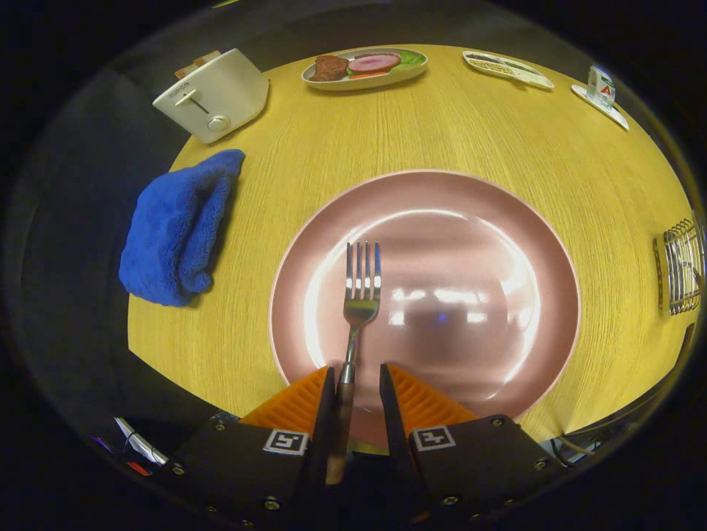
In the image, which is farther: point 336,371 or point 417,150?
point 417,150

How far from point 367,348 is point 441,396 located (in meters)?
0.06

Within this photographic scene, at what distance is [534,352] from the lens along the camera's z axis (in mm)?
111

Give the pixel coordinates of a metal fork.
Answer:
(359, 295)

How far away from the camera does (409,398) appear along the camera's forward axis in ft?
0.31

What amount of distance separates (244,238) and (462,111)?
27.7 cm

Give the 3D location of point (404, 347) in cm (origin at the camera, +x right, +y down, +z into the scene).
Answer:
(3.2, 5.9, 14.0)

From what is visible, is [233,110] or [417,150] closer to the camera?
[417,150]

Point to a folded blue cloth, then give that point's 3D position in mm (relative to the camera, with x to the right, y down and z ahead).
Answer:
(177, 228), at (-146, -37, 161)

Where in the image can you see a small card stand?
[601, 90]

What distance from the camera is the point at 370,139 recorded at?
208 millimetres

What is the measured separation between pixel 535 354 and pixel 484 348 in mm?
37

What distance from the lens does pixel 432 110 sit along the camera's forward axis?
0.20 meters

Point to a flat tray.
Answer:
(507, 68)

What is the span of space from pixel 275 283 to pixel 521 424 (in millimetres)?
209

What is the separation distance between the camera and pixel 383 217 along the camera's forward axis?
0.17 metres

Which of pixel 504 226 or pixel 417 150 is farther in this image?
pixel 417 150

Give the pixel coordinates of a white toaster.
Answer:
(214,94)

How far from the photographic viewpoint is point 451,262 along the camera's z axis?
148 mm

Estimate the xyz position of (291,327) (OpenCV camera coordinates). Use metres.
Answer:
(-0.042, 0.048, 0.153)

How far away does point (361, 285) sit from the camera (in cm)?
15.8

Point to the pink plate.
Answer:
(527,243)

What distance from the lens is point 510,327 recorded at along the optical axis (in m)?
0.12
